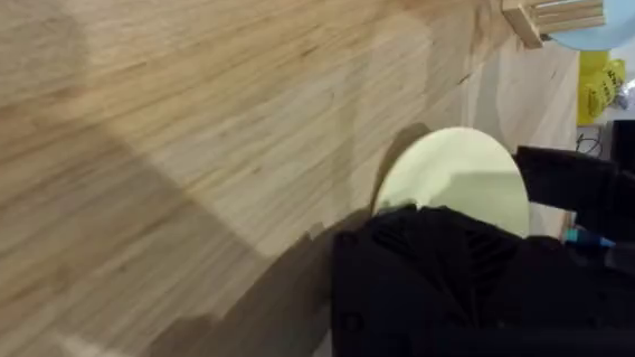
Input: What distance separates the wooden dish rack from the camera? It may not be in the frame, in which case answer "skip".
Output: Around 14.7 in.
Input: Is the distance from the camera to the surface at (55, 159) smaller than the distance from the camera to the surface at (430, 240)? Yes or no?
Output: yes
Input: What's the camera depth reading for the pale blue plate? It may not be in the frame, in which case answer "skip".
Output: Roughly 15.2 in.
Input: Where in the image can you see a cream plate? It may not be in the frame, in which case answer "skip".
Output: (460, 184)
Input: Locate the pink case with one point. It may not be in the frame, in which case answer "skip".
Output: skip
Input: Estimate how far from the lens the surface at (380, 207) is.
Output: Roughly 7.7 in.
